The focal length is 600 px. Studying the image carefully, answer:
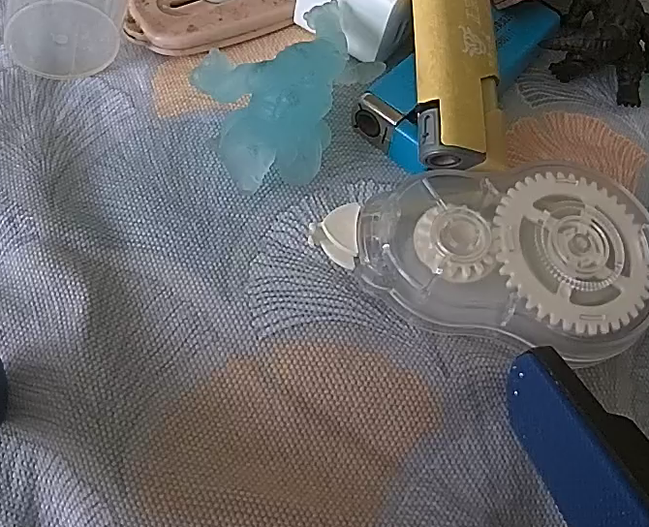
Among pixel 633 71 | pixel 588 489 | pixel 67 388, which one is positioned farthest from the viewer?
pixel 633 71

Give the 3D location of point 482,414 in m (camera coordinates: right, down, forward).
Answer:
(0.033, 0.031, 0.116)

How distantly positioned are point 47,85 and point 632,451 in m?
0.16

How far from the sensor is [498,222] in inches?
4.93

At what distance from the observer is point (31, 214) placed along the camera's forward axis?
0.413 feet

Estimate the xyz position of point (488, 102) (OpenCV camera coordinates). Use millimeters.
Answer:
(39, -36, 132)

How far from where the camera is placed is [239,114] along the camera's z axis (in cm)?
12.9

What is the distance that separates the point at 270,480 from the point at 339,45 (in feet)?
0.33

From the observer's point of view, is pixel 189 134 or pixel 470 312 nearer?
pixel 470 312

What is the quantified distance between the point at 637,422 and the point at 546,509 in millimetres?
30

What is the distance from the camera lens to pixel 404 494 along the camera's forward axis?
0.352 ft

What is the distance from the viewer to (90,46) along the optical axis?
0.15m

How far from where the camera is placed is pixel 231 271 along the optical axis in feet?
0.41

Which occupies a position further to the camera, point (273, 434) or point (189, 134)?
point (189, 134)

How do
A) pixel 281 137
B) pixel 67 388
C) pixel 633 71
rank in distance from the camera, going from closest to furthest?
1. pixel 67 388
2. pixel 281 137
3. pixel 633 71

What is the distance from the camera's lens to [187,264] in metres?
0.13

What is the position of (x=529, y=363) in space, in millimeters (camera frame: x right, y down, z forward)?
(39, 20, 107)

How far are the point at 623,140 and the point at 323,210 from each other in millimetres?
95

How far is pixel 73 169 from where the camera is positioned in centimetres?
13.4

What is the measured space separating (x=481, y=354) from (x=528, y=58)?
3.53 inches

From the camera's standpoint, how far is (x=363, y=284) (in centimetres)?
12.8

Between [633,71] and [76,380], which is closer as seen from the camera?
[76,380]
